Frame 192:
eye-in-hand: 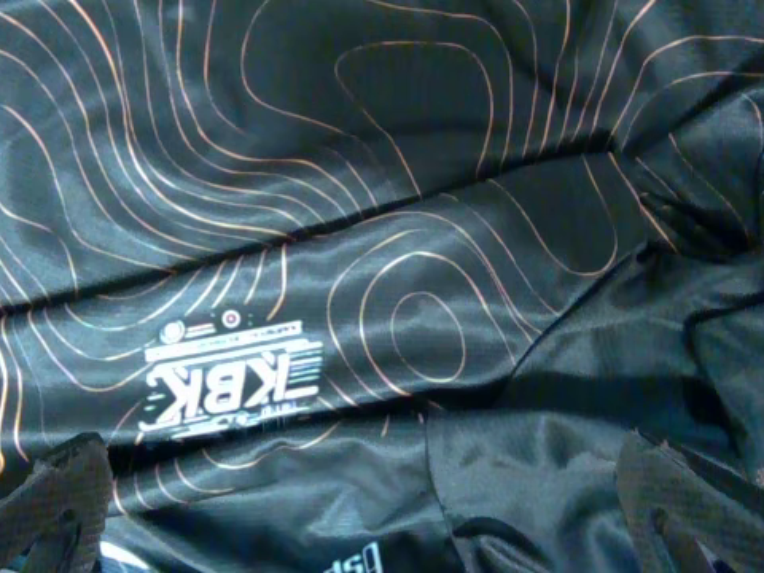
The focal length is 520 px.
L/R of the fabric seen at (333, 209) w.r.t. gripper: Left
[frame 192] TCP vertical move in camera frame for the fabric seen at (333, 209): Up
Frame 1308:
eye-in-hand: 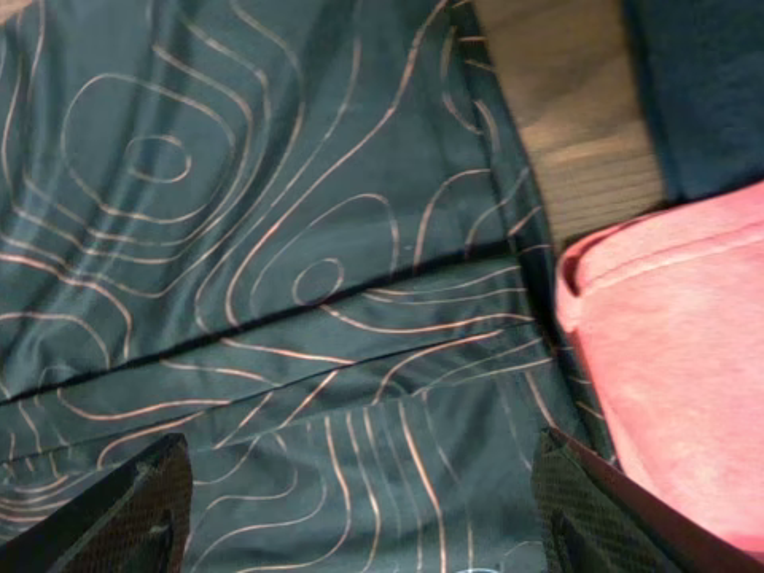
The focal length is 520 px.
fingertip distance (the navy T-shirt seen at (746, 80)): 17.9 cm
